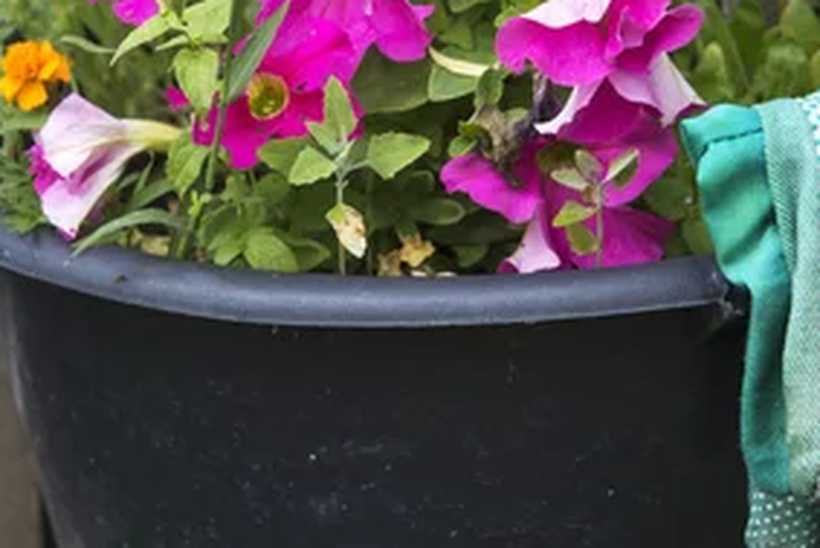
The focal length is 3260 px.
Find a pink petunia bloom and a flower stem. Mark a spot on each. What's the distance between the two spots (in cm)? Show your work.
Pink petunia bloom: at (551, 198), depth ≈ 118.2 cm
Flower stem: at (236, 10), depth ≈ 116.8 cm
Offset across the image ≈ 13.2 cm
Depth offset = 118.2 − 116.8 = 1.4 cm
Distance = √(offset across the image² + depth offset²) = √(13.2² + 1.4²) = 13.3 cm
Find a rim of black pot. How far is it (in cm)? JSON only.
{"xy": [496, 294], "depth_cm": 111.0}
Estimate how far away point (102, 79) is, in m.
1.34
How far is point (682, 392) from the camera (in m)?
1.14
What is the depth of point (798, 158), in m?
1.10
